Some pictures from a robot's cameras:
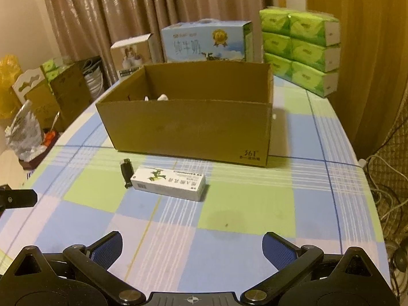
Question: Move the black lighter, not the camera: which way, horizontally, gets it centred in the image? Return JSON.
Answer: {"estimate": "right"}

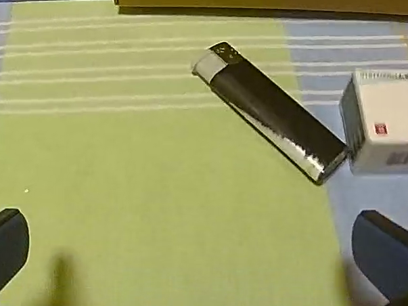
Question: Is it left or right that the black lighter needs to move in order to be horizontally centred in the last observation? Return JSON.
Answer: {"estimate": "left"}

